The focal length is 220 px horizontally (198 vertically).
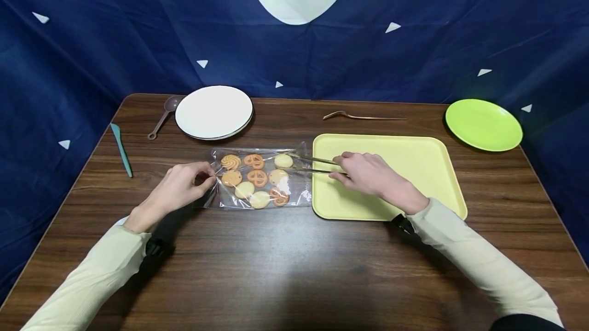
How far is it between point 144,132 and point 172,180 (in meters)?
0.27

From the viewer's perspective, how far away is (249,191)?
17.57 inches

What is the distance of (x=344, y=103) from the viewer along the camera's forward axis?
59.2 centimetres

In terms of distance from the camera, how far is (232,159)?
0.48 meters

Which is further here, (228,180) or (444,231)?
(228,180)

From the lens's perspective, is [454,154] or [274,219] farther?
[454,154]

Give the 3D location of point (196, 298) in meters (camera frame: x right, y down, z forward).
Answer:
(-0.177, 0.246, 0.360)

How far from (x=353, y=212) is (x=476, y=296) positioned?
0.25m

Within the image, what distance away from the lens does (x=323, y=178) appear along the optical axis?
1.533 feet

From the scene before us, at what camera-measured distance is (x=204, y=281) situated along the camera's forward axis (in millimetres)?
371

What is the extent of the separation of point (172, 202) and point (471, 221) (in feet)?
1.84

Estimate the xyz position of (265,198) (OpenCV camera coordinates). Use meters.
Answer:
(-0.075, 0.077, 0.442)

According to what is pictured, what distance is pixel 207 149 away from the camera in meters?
0.50

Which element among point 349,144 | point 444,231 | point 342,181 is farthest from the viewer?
point 349,144

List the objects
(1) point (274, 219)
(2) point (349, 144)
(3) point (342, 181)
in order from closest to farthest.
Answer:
(3) point (342, 181), (1) point (274, 219), (2) point (349, 144)

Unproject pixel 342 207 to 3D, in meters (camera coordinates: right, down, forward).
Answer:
(0.082, 0.097, 0.442)

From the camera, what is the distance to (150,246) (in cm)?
32.6

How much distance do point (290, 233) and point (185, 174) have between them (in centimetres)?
22.2

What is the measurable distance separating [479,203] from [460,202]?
0.167 ft

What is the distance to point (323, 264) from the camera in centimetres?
39.1

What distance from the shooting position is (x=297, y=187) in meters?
0.46

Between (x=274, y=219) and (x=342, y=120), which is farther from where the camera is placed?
(x=342, y=120)

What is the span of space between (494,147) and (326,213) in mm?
421
